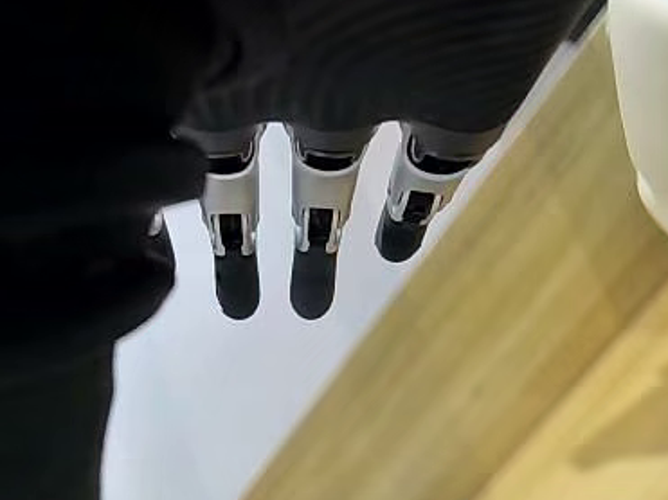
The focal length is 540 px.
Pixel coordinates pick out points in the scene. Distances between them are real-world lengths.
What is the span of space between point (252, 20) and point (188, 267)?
24.6 centimetres

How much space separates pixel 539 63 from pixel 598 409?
0.124 m

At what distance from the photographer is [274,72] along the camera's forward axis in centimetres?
6.3

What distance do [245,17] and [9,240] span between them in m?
0.029

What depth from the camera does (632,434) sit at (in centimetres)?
14.0

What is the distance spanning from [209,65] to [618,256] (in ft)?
0.588

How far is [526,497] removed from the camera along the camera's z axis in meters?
0.162

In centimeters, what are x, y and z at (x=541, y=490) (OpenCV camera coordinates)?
(6.0, 7.0, 15.7)

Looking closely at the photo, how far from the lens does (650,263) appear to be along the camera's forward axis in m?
0.191

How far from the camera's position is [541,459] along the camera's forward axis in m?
0.172

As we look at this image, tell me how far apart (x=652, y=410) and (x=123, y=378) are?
24.9cm

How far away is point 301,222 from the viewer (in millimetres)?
131

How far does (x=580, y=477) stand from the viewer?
0.144 meters

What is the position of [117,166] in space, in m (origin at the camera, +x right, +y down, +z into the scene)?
(-0.020, -0.008, 0.049)

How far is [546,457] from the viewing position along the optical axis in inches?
6.67

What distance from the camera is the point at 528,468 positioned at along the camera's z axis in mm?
174

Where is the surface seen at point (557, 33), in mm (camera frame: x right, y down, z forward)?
(26, -25, 71)
